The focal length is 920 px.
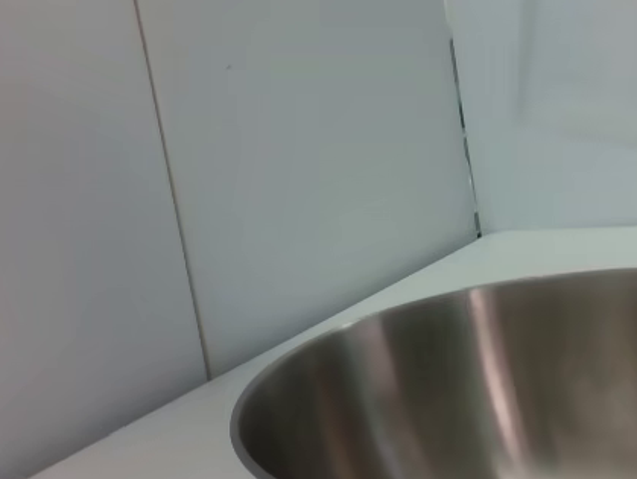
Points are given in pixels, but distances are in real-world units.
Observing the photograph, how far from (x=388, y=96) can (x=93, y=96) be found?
307 millimetres

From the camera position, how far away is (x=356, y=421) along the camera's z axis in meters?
0.37

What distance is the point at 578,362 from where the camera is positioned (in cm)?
38.8

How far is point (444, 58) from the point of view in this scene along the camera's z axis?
0.86 m

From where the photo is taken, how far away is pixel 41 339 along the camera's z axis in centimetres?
54.3

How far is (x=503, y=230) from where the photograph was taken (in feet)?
2.95

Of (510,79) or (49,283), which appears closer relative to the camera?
(49,283)

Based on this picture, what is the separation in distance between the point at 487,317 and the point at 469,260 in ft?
1.37

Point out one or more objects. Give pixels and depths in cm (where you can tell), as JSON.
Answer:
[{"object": "cup", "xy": [608, 34]}, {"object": "bowl", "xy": [549, 412], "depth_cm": 38.9}]

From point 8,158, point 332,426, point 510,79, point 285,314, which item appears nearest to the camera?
point 332,426

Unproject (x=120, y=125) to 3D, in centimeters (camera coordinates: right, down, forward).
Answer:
(-12.4, -7.2, 58.0)

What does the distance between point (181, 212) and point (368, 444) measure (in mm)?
291

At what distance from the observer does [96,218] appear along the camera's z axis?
22.38 inches

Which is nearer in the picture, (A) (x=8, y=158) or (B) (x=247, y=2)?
(A) (x=8, y=158)

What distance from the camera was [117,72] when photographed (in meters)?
0.58

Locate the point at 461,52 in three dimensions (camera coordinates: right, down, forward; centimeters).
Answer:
(13.4, -17.6, 86.9)

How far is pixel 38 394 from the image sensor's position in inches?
21.33

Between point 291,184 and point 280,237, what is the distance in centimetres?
4.2
